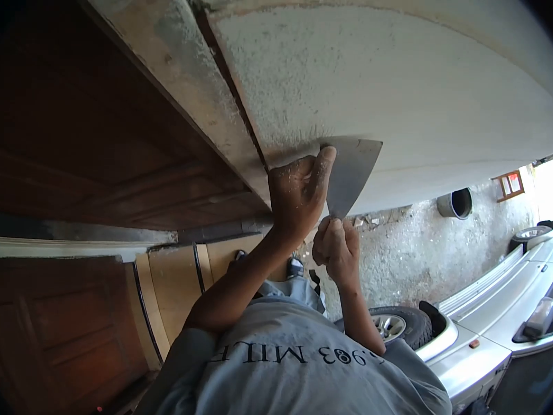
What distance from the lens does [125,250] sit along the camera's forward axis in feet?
3.284

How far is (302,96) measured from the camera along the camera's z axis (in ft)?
0.438

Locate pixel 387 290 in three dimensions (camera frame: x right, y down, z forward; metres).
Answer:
(0.927, 0.685, 1.499)

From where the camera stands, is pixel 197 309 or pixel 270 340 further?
pixel 197 309

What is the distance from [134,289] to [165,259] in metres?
0.299

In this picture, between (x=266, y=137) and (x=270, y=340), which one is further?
(x=270, y=340)

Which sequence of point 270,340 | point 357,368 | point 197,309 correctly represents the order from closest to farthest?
point 357,368 → point 270,340 → point 197,309

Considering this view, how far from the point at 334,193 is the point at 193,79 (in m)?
0.198

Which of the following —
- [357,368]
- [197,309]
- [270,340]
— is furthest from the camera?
[197,309]

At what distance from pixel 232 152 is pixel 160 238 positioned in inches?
51.70

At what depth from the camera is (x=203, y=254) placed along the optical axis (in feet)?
4.316

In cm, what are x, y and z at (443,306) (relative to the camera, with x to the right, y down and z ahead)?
(120.6, 69.6, 104.6)

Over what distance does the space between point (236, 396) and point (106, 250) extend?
3.584ft

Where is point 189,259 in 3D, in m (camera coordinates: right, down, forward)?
(-0.532, 0.315, 1.200)

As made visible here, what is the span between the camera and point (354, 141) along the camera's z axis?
8.20 inches

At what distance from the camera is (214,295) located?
0.930ft

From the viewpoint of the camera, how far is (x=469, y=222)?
1.624 m

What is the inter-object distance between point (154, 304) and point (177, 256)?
0.397 m

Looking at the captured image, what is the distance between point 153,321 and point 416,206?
2.260 m

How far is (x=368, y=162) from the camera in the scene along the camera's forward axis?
0.731ft

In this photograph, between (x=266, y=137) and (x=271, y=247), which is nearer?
(x=266, y=137)

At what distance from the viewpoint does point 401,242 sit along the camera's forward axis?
1563mm

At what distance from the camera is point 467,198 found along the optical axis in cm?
145.6
